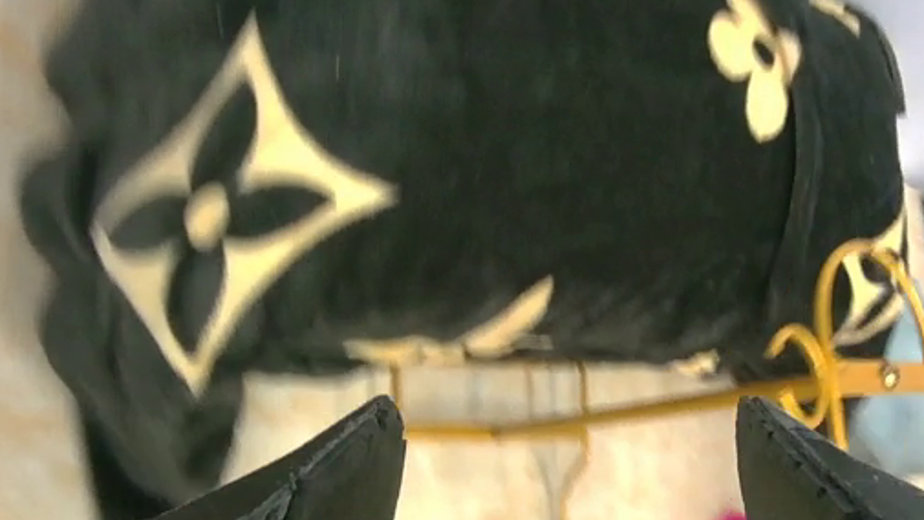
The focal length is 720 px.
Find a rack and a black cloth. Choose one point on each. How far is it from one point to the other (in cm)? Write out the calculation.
Rack: pixel (815, 396), depth ≈ 24.7 cm
Black cloth: pixel (379, 112), depth ≈ 33.8 cm
Difference across the image ≈ 21.5 cm
Depth difference = 33.8 - 24.7 = 9.1 cm
Total distance = sqrt(difference across the image^2 + depth difference^2) = sqrt(21.5^2 + 9.1^2) = 23.3 cm
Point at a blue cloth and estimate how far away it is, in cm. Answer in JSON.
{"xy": [891, 431], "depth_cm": 76.6}
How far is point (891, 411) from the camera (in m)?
0.777
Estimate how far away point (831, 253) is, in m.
0.534
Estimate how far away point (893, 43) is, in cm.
70.5
